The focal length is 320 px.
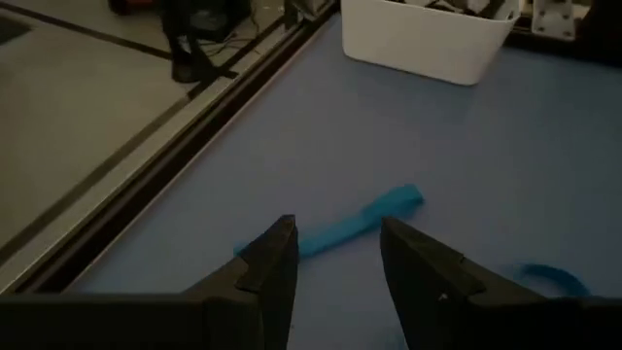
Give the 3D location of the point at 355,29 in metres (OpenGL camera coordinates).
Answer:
(0.051, 0.182, -0.385)

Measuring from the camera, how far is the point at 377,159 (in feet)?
0.99

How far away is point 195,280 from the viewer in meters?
0.23

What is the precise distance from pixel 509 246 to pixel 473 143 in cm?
11.2

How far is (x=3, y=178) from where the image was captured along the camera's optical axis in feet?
4.55

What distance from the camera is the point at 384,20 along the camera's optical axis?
0.36 metres

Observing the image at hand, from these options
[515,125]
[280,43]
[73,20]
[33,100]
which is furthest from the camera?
[73,20]

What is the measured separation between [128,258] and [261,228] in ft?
0.34

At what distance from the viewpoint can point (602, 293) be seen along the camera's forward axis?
0.22m

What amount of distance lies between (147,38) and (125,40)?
147 mm

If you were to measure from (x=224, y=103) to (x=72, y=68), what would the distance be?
2192mm

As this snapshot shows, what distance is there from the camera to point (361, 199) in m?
0.27

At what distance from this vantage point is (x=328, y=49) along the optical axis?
43.3 cm

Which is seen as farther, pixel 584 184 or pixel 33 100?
pixel 33 100

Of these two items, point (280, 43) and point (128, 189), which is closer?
point (128, 189)

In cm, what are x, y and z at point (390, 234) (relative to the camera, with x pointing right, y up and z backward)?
(2.3, -1.7, -9.6)

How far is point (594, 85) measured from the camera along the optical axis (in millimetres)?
368

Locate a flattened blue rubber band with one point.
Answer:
(355, 226)
